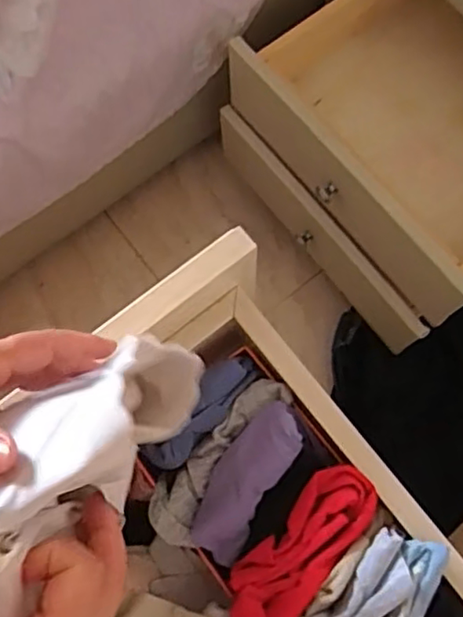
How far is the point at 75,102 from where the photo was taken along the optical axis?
28.36 inches

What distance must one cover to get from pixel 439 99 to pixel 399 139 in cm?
7.7

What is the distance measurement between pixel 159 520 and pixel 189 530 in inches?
1.00

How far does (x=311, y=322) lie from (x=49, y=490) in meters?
0.759

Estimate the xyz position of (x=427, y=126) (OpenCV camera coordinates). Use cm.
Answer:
(25.8, -24.0, 79.3)

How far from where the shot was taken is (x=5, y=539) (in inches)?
11.20

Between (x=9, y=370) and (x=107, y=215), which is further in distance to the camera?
(x=107, y=215)

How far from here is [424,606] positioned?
0.434m

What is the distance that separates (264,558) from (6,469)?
0.241m

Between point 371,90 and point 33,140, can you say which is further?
point 371,90

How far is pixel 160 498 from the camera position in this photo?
1.658ft

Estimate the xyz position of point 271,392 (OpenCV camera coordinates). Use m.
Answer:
(0.034, 0.069, 0.512)

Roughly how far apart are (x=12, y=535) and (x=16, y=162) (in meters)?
0.539

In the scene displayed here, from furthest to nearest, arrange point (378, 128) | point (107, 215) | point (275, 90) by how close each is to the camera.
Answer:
point (107, 215) > point (378, 128) > point (275, 90)

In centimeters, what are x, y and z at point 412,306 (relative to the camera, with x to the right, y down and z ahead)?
(23.2, -0.3, 78.3)

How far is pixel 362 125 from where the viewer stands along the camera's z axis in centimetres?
79.7

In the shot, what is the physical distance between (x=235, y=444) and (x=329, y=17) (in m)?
0.550

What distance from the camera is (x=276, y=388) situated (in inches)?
20.18

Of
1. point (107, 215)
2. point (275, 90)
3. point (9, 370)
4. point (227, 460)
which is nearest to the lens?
point (9, 370)

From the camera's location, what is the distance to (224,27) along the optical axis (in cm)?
76.1

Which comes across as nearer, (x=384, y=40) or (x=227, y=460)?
(x=227, y=460)

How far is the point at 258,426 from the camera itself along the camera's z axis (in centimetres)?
49.5

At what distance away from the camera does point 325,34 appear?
2.518 feet
